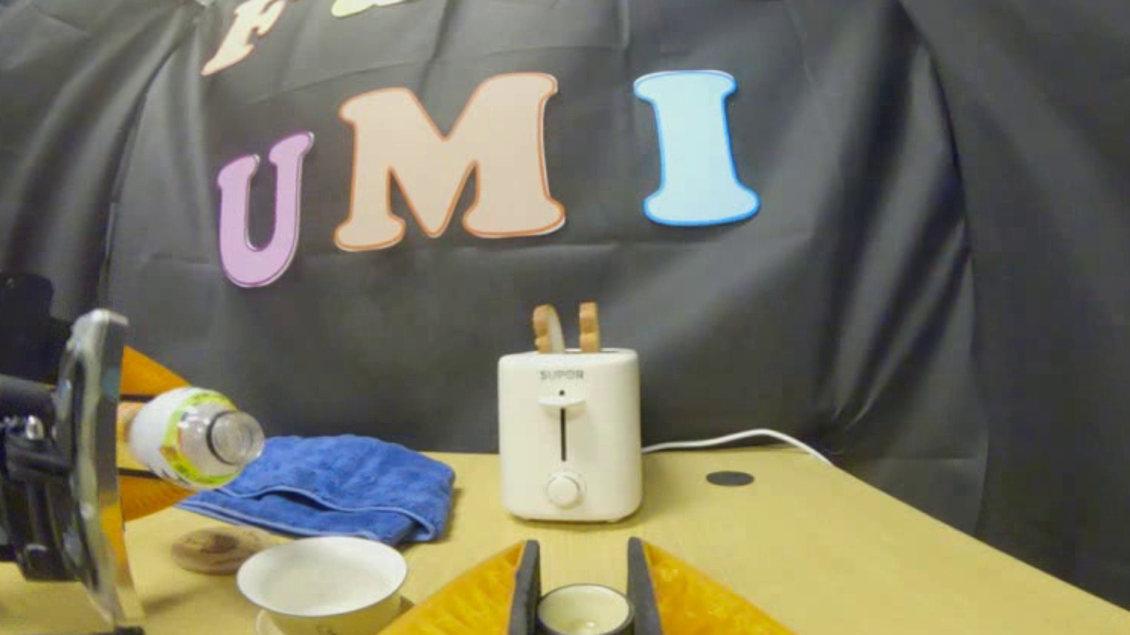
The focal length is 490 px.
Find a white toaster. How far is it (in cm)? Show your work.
Position in the image: (569, 432)
Edge pixels: (498, 438), (639, 434)
Apparent span = √((639 - 498)² + (438 - 434)²) = 141 px
Actual span ≈ 13.7 cm
Depth = focal length × actual span / apparent span = 490 × 13.7 / 141 = 47.6 cm
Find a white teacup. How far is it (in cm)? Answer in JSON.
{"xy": [324, 582], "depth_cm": 19.6}
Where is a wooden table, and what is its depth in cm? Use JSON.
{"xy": [906, 582], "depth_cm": 25.5}
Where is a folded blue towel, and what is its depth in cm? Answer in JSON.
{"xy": [328, 487], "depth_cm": 41.4}
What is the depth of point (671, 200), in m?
0.766
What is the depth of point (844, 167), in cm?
70.6
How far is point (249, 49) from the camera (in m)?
0.787
